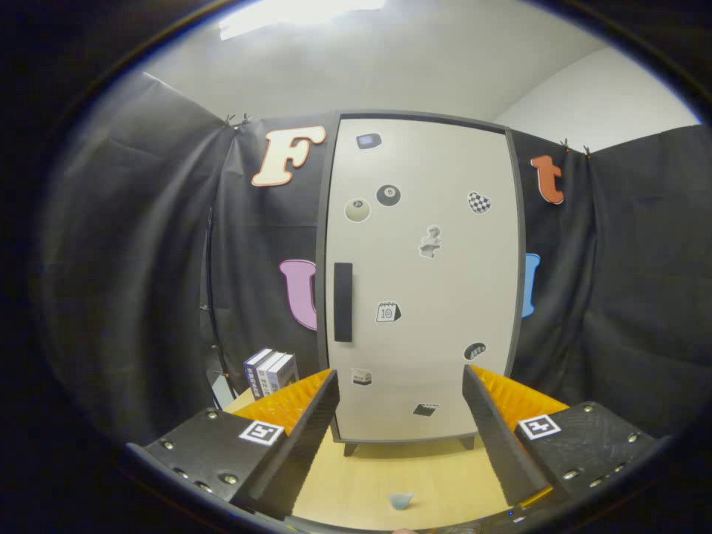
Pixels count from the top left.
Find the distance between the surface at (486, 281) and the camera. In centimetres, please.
Roughly 37.0 cm from the viewpoint.
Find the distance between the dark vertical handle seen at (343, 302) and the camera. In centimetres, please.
Roughly 38.2 cm from the viewpoint.
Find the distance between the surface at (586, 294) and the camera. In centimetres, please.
Roughly 75.8 cm from the viewpoint.
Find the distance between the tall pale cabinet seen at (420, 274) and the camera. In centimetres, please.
Roughly 38.0 cm from the viewpoint.
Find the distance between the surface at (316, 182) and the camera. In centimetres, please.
Roughly 85.2 cm from the viewpoint.
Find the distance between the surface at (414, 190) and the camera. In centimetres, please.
Roughly 37.9 cm from the viewpoint.
